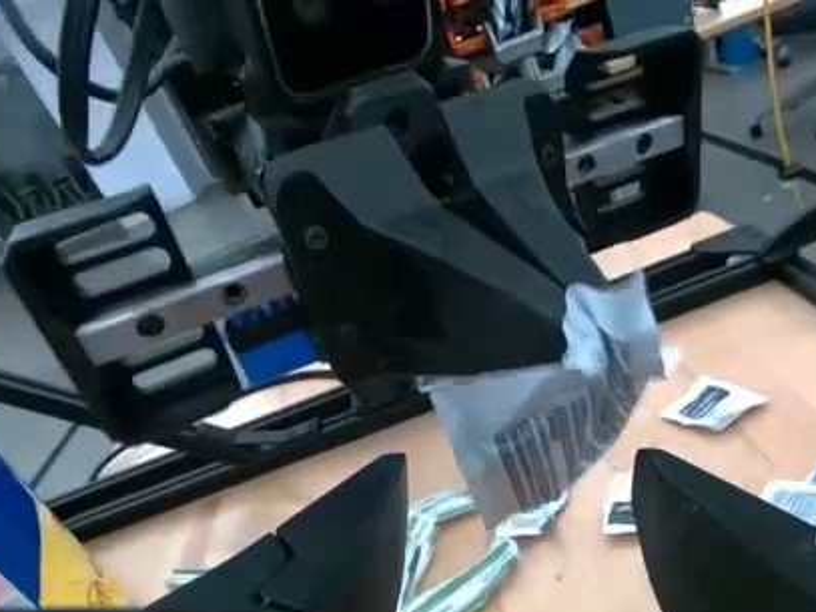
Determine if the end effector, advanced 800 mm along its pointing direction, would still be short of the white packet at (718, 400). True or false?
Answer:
false
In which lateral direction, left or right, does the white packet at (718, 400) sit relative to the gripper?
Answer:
Right, that's it.
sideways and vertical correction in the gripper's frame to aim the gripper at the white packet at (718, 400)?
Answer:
It's 176 mm right and 129 mm down.
